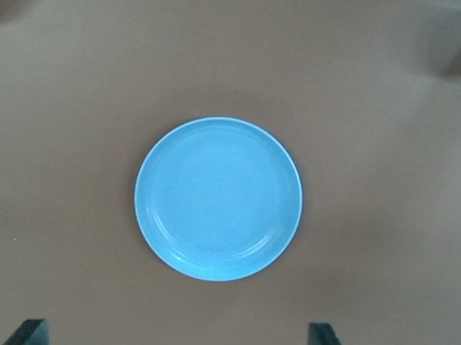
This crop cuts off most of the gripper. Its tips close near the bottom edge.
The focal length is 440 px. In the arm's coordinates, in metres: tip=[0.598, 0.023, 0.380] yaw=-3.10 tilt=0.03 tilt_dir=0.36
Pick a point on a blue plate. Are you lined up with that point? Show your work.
Blue plate: pixel (220, 187)
Where the gripper would land: (208, 182)
Offset right in the picture ≈ 0.015 m
Offset up in the picture ≈ -0.006 m
Picture right, in the arm's axes = (cos(yaw), sin(yaw)) = (cos(-3.10), sin(-3.10)) = (-0.999, -0.042)
Picture up, in the arm's axes = (-sin(yaw), cos(yaw)) = (0.042, -0.999)
Move = offset right × picture right + offset up × picture up = 0.015 × (-0.999, -0.042) + (-0.006) × (0.042, -0.999) = (-0.015, 0.005) m
New position = tip + move = (0.598, 0.023) + (-0.015, 0.005) = (0.583, 0.028) m
Length of the move = √((-0.015)² + 0.005²) = 0.016 m
Lined up (within 0.02 m)? 0.016 < 0.02, so yes
